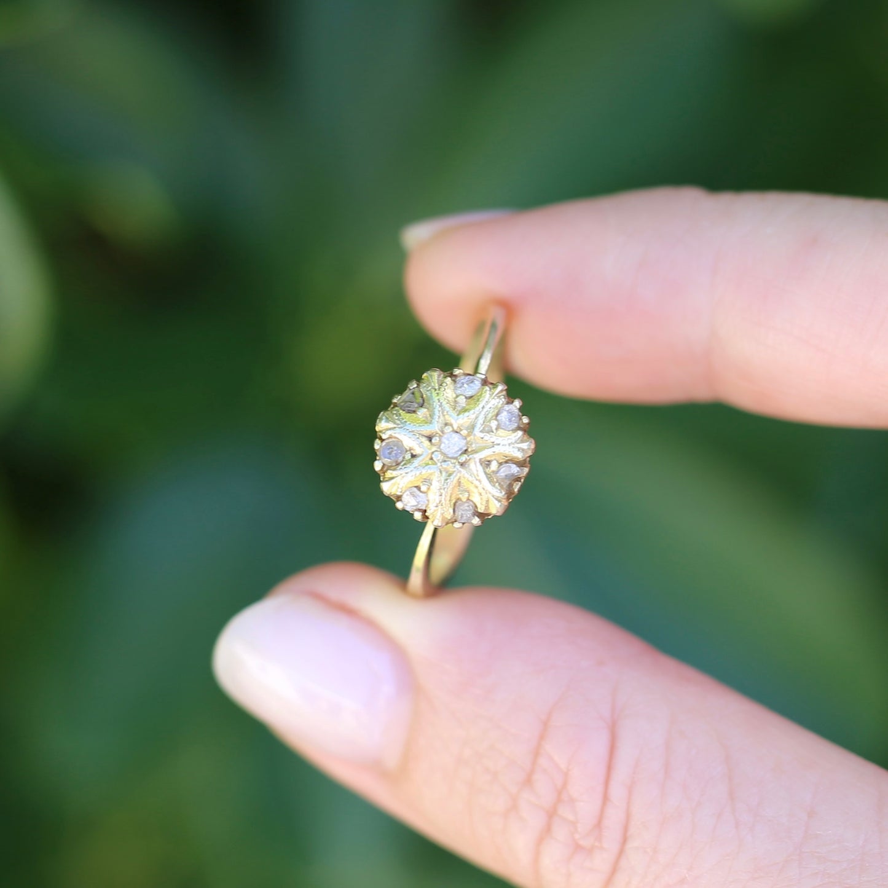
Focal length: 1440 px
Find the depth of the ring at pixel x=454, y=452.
about 96 mm
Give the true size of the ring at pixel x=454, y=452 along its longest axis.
about 20 mm
